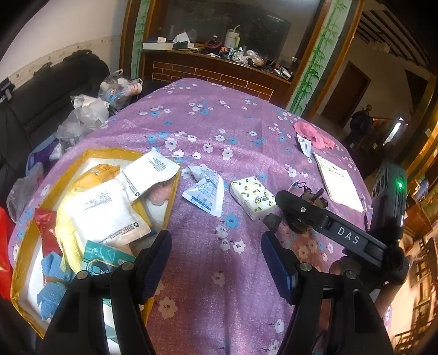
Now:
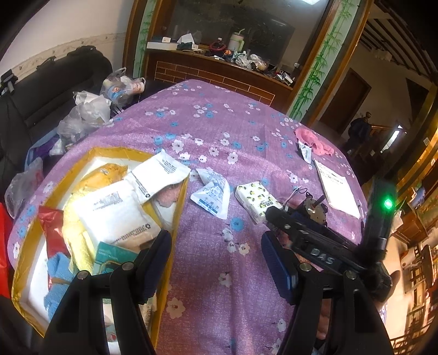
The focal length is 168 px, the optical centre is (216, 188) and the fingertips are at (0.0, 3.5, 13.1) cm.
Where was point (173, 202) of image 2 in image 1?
[165, 200]
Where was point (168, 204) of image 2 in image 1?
[160, 202]
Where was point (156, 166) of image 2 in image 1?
[146, 164]
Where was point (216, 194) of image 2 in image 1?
[209, 191]
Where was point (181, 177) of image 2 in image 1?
[171, 174]
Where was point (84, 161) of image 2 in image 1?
[78, 163]
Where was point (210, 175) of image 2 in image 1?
[202, 172]
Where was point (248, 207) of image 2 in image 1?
[243, 204]
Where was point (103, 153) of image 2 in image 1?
[97, 154]
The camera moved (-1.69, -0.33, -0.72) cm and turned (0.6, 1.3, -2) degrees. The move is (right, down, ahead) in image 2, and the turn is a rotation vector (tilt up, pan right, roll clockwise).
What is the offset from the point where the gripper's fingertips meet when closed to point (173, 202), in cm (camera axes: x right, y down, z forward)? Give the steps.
In image 1: (165, 200)
Lens distortion: small
With the camera's turn undone = (165, 200) rotated by (-0.6, -1.3, 2) degrees = (160, 200)
Parallax in x = 160 - 173 = -13 px
Pixels from centre = 160 - 216 = -56 px
Depth = (focal length × move right - pixels from centre × move ahead) / parallax = (168 × (-1.69) - (-56) × (-0.72)) / (-13) = (-283.92 - 40.32) / (-13) = -324.24 / (-13) = 24.9 cm
Right of the camera ≈ -6.5 cm
Down from the camera ≈ 2.2 cm
From the fingertips = (right, down, depth) - fingertips = (-6.5, 2.2, 24.9) - (0.0, 3.5, 13.1) = (-6.5, -1.3, 11.8) cm
Between the fingers? no
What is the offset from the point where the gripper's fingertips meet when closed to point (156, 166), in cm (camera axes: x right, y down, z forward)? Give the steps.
In image 1: (146, 164)
Lens distortion: too large to triangulate
Estimated depth ≈ 22.2 cm
Right of the camera ≈ -8.3 cm
Down from the camera ≈ -3.0 cm
From the fingertips = (right, down, depth) - fingertips = (-8.3, -3.0, 22.2) - (0.0, 3.5, 13.1) = (-8.3, -6.5, 9.1) cm
Between the fingers? no
